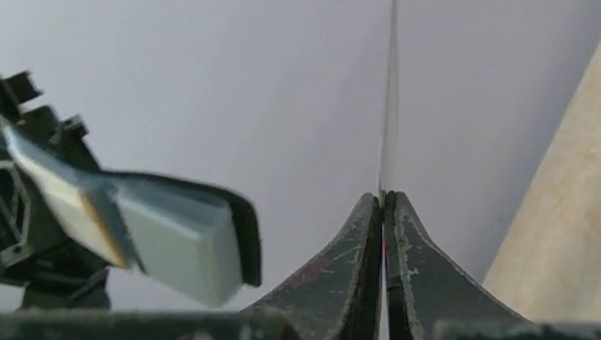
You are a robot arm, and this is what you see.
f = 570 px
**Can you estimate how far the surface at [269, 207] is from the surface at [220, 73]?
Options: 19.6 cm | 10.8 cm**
19.6 cm

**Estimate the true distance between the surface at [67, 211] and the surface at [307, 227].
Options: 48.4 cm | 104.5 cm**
48.4 cm

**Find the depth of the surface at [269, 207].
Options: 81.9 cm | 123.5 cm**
81.9 cm

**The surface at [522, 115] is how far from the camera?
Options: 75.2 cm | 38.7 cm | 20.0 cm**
75.2 cm

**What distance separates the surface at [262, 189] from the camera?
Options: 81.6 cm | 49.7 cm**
81.6 cm

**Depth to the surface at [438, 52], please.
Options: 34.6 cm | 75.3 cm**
75.3 cm

